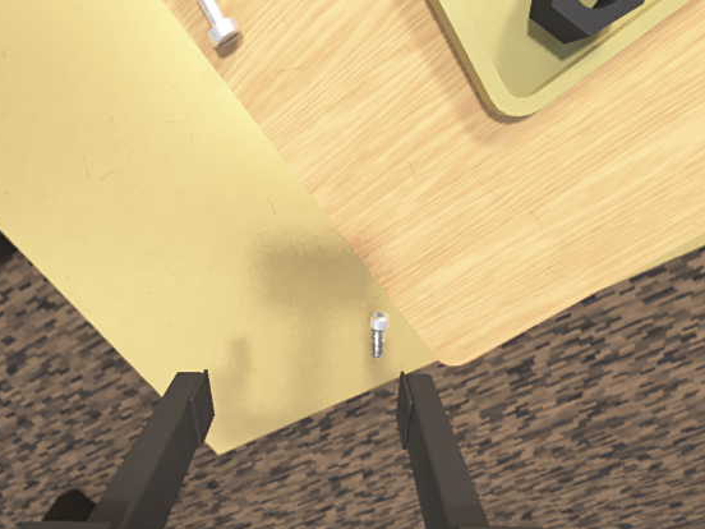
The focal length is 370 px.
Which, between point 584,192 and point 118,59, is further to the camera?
point 584,192

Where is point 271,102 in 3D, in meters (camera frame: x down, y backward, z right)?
(-0.083, -0.200, -0.043)

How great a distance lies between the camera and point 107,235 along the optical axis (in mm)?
219

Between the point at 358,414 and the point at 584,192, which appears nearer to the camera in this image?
the point at 584,192

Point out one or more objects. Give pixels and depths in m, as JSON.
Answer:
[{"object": "bolt", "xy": [378, 332], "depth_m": 0.243}]

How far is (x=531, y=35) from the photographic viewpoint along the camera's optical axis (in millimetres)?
195

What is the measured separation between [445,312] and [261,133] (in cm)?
15.7

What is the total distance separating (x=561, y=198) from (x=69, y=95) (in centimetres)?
27.3

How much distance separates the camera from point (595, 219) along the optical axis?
0.23 metres

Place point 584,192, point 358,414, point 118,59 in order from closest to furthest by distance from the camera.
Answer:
point 118,59 → point 584,192 → point 358,414

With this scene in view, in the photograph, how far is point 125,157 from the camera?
0.20 meters

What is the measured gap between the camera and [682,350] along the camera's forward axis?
1398mm

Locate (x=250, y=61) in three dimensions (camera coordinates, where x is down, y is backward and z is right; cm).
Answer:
(-10.0, -19.3, -5.2)

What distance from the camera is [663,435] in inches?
61.04

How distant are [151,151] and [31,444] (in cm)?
190.2

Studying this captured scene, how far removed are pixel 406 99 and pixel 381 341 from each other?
14.3cm

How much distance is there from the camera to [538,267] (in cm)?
24.3

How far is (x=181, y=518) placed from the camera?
161.9 centimetres
